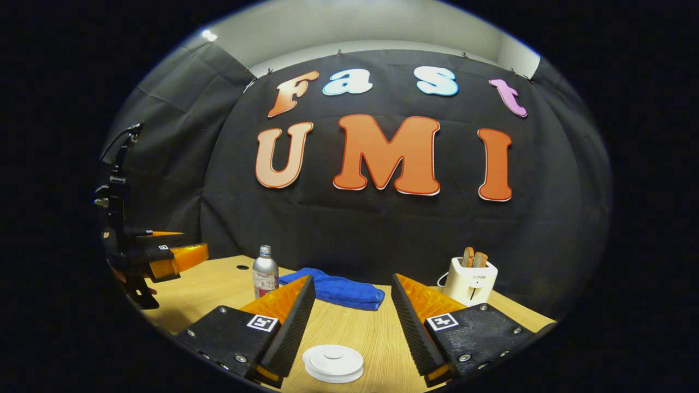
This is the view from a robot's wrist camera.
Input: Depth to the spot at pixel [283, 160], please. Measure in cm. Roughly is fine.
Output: 75 cm
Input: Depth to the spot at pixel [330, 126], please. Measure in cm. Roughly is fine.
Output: 69 cm
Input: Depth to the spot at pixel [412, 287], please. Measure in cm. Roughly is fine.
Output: 12 cm
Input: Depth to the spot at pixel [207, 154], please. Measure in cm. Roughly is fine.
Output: 80 cm
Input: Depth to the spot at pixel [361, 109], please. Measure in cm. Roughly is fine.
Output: 66 cm
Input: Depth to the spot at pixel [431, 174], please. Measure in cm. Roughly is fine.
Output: 58 cm
